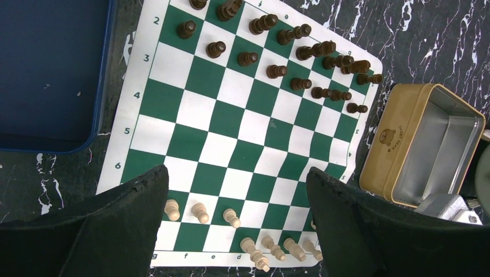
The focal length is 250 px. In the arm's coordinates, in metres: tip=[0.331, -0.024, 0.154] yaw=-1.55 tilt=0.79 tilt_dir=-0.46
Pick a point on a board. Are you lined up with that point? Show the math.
Board: at (238, 132)
Spot straight below the gripper: (184, 135)
Offset right in the image ≈ 0.064 m
Offset up in the image ≈ 0.000 m
Image right, in the arm's axes = (cos(yaw), sin(yaw)) = (cos(-1.55), sin(-1.55)) = (0.021, -1.000)
Image up, in the arm's axes = (-sin(yaw), cos(yaw)) = (1.000, 0.021)
Move = offset right × image right + offset up × image up = 0.064 × (0.021, -1.000) + 0.000 × (1.000, 0.021) = (0.001, -0.064) m
New position = tip + move = (0.331, -0.024) + (0.001, -0.064) = (0.332, -0.088) m
Length of the move = √(0.001² + (-0.064)²) = 0.064 m
Lined up (within 0.02 m)? 0.064 ≥ 0.02, so no
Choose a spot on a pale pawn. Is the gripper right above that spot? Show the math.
Pale pawn: at (278, 253)
Spot straight below the gripper: (184, 135)
Offset right in the image ≈ 0.106 m
Offset up in the image ≈ -0.156 m
Image right, in the arm's axes = (cos(yaw), sin(yaw)) = (cos(-1.55), sin(-1.55)) = (0.021, -1.000)
Image up, in the arm's axes = (-sin(yaw), cos(yaw)) = (1.000, 0.021)
Move = offset right × image right + offset up × image up = 0.106 × (0.021, -1.000) + (-0.156) × (1.000, 0.021) = (-0.154, -0.109) m
New position = tip + move = (0.331, -0.024) + (-0.154, -0.109) = (0.177, -0.133) m
Length of the move = √((-0.154)² + (-0.109)²) = 0.189 m
Lined up (within 0.02 m)? 0.189 ≥ 0.02, so no
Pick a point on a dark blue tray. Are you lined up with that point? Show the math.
Dark blue tray: at (55, 32)
Spot straight below the gripper: (184, 135)
Offset right in the image ≈ -0.106 m
Offset up in the image ≈ 0.096 m
Image right, in the arm's axes = (cos(yaw), sin(yaw)) = (cos(-1.55), sin(-1.55)) = (0.021, -1.000)
Image up, in the arm's axes = (-sin(yaw), cos(yaw)) = (1.000, 0.021)
Move = offset right × image right + offset up × image up = -0.106 × (0.021, -1.000) + 0.096 × (1.000, 0.021) = (0.094, 0.108) m
New position = tip + move = (0.331, -0.024) + (0.094, 0.108) = (0.425, 0.084) m
Length of the move = √(0.094² + 0.108²) = 0.143 m
Lined up (within 0.02 m)? 0.143 ≥ 0.02, so no
